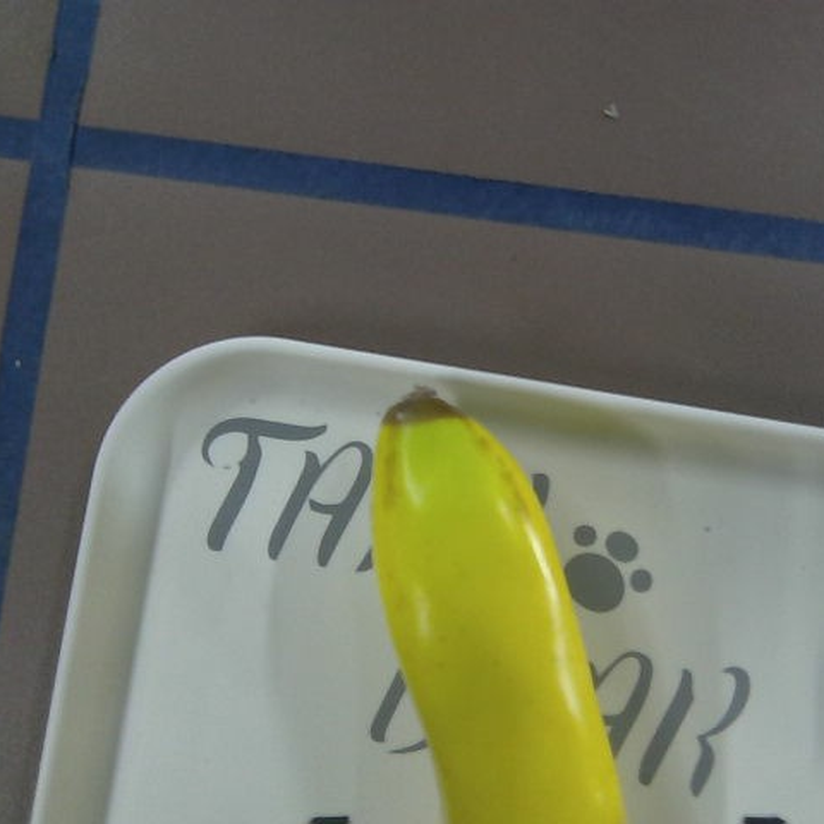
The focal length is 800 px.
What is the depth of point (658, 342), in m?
0.182
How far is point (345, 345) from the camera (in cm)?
18.2
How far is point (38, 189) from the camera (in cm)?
18.4
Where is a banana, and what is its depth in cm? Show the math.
Location: (472, 582)
Endpoints: (394, 642), (568, 593)
Apparent size = sqrt((568 - 394)^2 + (642 - 593)^2) = 181 px
Real size ≈ 3.2 cm
Distance = focal length * real size / apparent size = 800 * 3.2 / 181 = 14.1 cm
